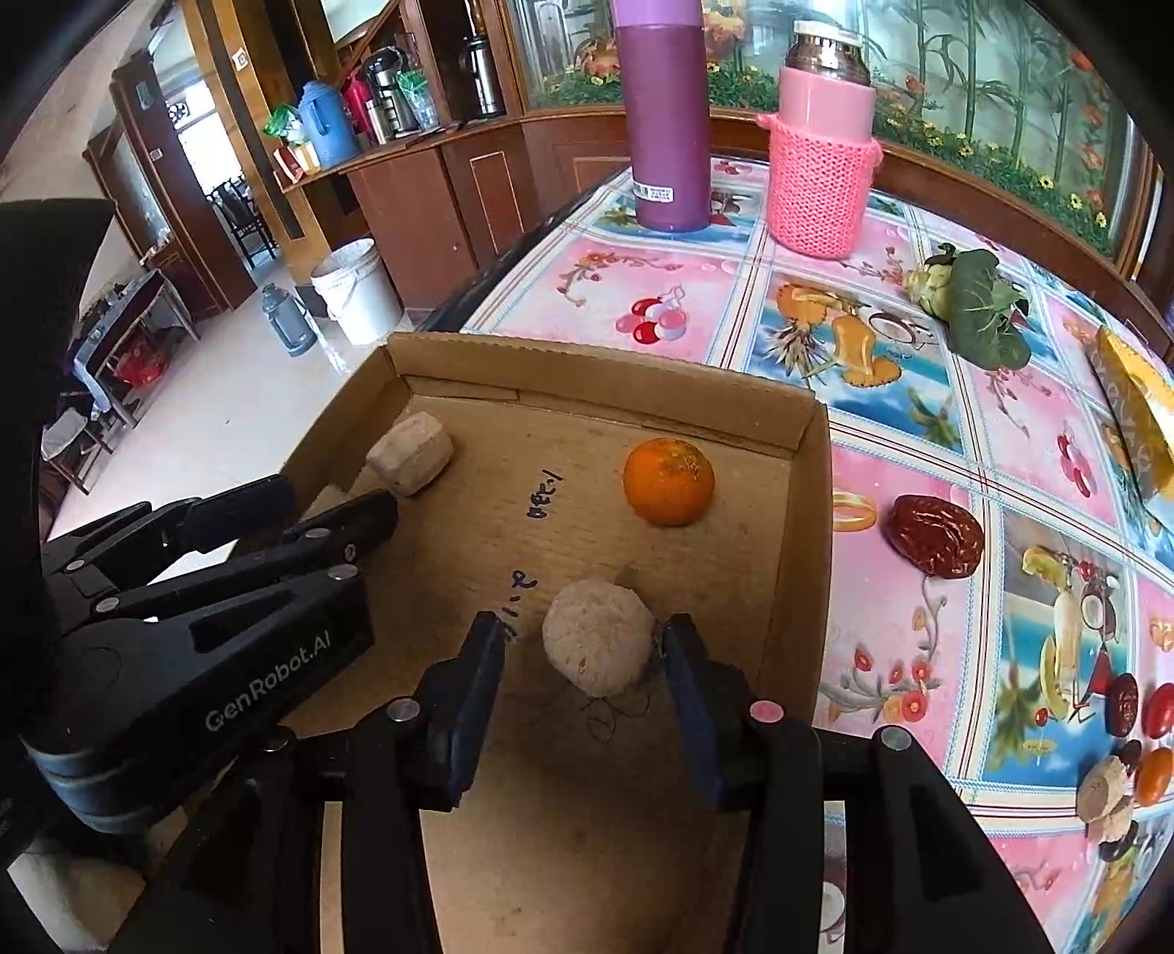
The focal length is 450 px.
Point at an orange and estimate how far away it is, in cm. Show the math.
Location: (668, 481)
Opposite edges: (622, 482), (715, 482)
Size in the image = 715 - 622 = 93 px
True size ≈ 3.3 cm
Distance = focal length × true size / size in the image = 450 × 3.3 / 93 = 16.0 cm
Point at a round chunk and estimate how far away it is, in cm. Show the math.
Location: (599, 637)
Opposite edges: (558, 593), (643, 678)
Size in the image = √((643 - 558)² + (678 - 593)²) = 120 px
True size ≈ 3.3 cm
Distance = focal length × true size / size in the image = 450 × 3.3 / 120 = 12.4 cm
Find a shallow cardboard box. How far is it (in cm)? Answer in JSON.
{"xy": [610, 382], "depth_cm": 17.6}
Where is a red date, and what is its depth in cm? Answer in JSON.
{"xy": [936, 536], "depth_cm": 12.9}
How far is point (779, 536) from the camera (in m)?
0.158
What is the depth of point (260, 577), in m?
0.084
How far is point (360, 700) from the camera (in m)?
0.143
